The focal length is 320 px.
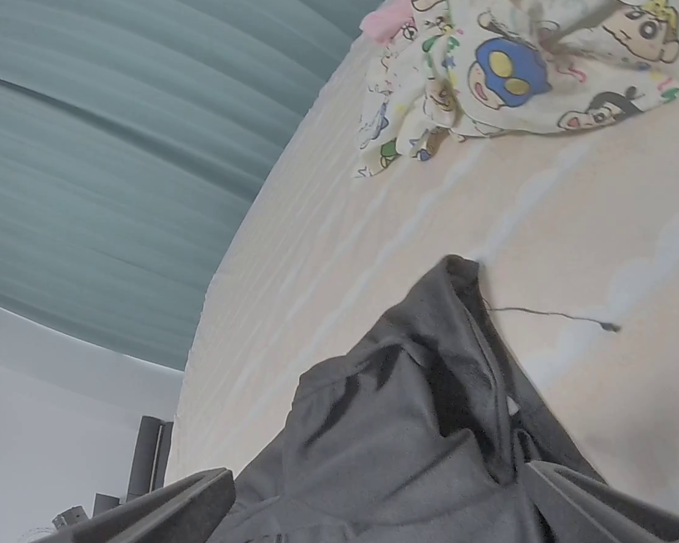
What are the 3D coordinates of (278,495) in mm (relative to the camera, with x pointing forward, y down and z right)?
(233, 190, -57)

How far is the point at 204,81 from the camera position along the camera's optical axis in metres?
1.27

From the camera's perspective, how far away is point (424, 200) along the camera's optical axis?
25.1 cm

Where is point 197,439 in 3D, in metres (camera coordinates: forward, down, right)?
(0.643, 0.376, -0.337)

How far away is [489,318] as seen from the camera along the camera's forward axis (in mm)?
154

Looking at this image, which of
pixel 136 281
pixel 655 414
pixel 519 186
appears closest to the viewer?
pixel 655 414

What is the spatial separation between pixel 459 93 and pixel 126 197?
6.019 ft

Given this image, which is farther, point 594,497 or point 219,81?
point 219,81

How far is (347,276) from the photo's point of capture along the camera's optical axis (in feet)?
1.02

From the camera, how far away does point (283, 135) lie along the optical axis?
4.819 ft

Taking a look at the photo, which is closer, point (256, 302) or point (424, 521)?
point (424, 521)

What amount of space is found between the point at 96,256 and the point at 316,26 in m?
1.73

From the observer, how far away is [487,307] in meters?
0.16

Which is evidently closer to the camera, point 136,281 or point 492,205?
point 492,205

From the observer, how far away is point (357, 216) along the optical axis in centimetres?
34.5

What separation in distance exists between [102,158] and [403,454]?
1.88 metres

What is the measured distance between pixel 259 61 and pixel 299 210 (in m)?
1.09

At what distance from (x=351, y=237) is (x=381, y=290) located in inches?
4.08

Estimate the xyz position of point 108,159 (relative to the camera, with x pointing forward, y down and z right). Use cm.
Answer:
(139.7, -58.7, -116.0)

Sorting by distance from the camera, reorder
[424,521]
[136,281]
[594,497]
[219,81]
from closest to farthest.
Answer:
[594,497]
[424,521]
[219,81]
[136,281]

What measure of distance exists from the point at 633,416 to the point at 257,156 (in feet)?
5.39

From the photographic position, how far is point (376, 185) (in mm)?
338

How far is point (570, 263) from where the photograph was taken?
0.415ft
